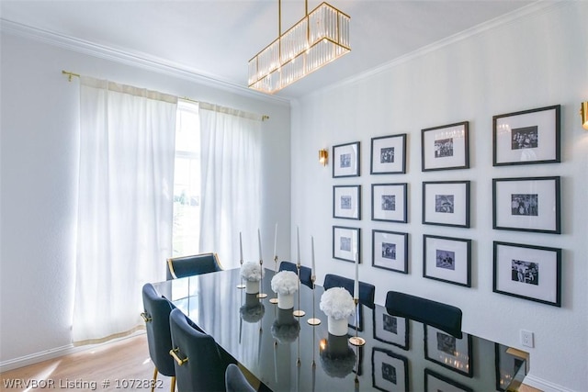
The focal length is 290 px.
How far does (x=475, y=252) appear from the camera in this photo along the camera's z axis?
8.16 ft

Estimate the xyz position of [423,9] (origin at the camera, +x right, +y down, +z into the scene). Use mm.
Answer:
(981, -1418, 2213)

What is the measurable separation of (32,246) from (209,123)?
2.05 metres

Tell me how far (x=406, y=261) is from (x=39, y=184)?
346 centimetres

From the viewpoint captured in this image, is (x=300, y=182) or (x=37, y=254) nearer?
(x=37, y=254)

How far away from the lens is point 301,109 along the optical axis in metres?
4.24

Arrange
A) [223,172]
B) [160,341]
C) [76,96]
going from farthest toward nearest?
[223,172]
[76,96]
[160,341]

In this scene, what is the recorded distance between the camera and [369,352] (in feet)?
4.22

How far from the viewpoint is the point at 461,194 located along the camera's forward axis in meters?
2.54

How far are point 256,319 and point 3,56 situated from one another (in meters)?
2.96

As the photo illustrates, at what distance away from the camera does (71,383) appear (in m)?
2.26

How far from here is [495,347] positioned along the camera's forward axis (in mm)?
1328

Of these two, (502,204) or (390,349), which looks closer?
(390,349)

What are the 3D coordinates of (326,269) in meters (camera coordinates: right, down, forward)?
(0.43, 0.96, 3.80)

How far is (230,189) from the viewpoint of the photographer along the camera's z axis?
3.66 m

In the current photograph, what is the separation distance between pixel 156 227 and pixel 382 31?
288 centimetres

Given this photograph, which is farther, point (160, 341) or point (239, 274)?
point (239, 274)

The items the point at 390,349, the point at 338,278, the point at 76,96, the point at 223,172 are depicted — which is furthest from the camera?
the point at 223,172

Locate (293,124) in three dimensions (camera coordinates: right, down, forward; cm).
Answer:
(-1, -107, 436)

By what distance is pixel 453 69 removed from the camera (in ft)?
8.65

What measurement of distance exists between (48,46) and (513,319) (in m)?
4.54

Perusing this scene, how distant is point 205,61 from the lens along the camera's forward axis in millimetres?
3084

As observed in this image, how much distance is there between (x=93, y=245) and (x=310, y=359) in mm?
2476
